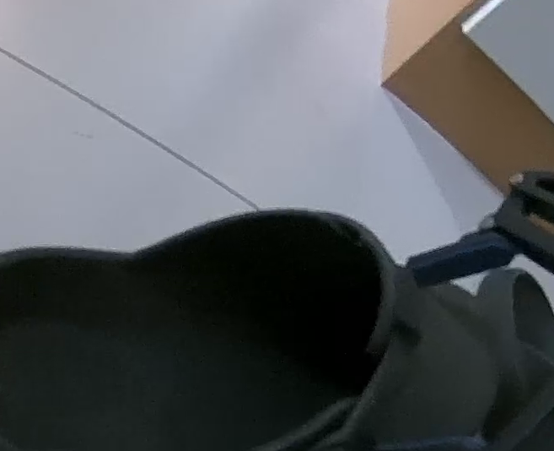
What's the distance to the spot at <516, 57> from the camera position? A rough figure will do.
Approximately 51 cm
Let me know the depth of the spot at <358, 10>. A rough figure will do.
Approximately 63 cm
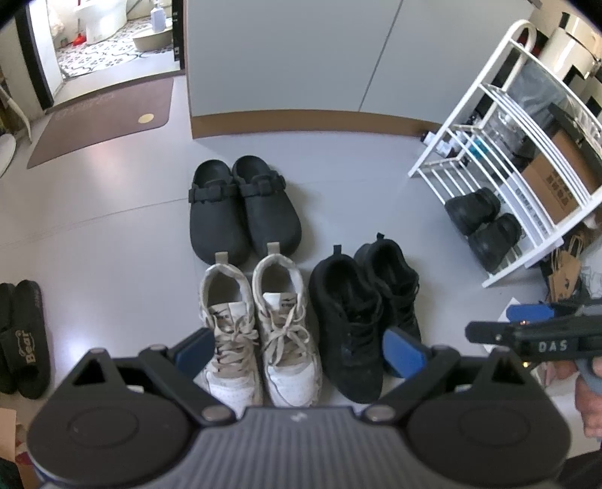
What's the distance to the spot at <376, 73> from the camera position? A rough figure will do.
Approximately 63 cm
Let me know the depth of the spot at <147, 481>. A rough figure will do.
Approximately 4 cm
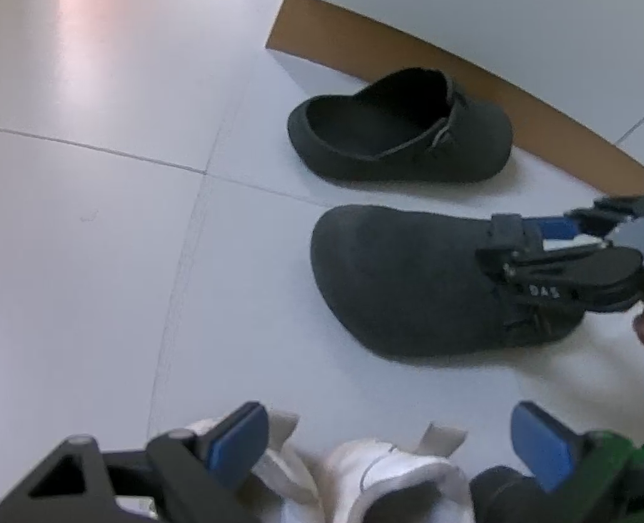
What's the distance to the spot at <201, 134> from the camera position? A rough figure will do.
Approximately 42 cm
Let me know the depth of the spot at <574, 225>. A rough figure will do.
Approximately 29 cm
